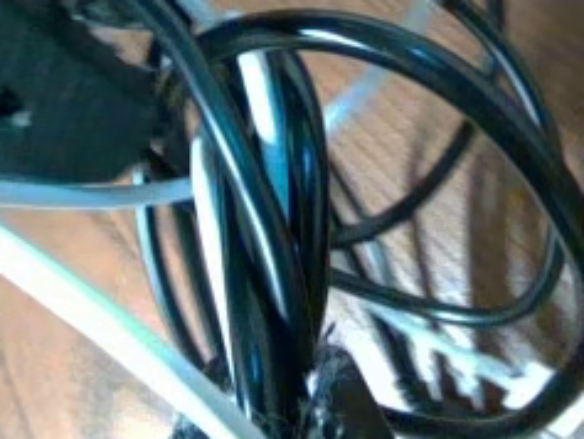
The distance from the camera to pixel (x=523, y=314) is 6.8 inches.
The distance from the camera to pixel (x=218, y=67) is 3.7 inches.
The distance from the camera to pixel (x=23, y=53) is 3.5 inches.
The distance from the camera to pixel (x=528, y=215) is 7.2 inches.
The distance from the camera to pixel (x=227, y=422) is 3.0 inches.
